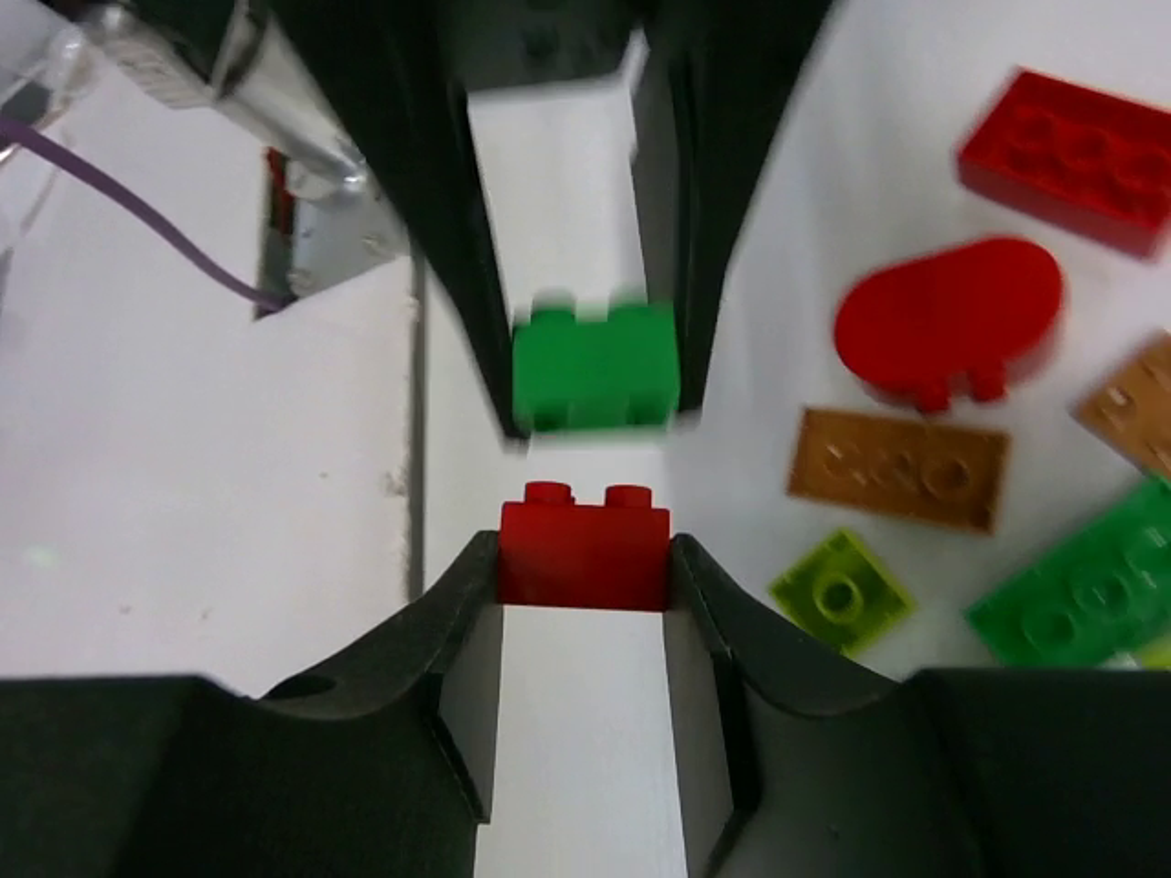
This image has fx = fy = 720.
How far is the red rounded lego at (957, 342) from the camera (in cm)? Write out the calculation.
True size: about 4.5 cm
Edge pixels: (933, 253), (972, 396)
Size in pixels = sqrt((972 - 933)^2 + (396 - 253)^2) = 148 px
Depth = focal length * true size / size in pixels = 720 * 4.5 / 148 = 21.9 cm
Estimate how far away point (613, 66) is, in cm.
15.3
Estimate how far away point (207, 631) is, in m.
0.393
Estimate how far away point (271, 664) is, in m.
0.361
